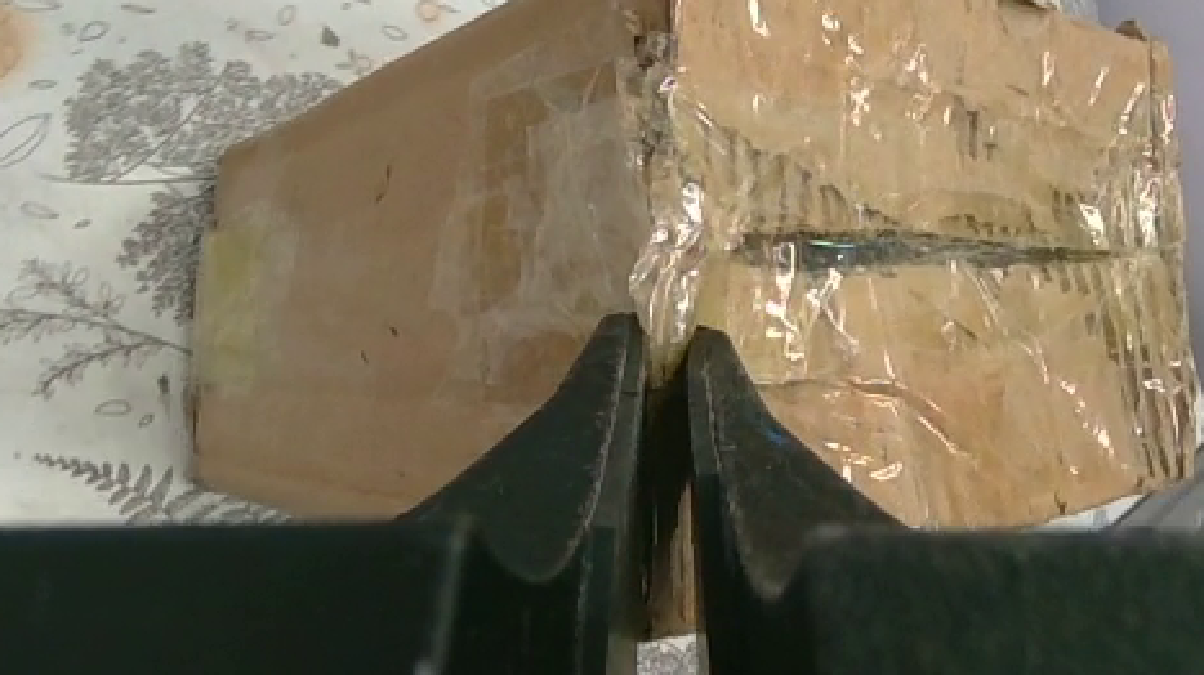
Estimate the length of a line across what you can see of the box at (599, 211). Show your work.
True size ≈ 25.7 cm
Edges: (217, 203), (1181, 224)
Apparent size = √((1181 - 217)² + (224 - 203)²) = 964 px
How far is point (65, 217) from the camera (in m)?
0.29
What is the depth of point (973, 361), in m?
0.18
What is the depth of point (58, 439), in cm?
27.5
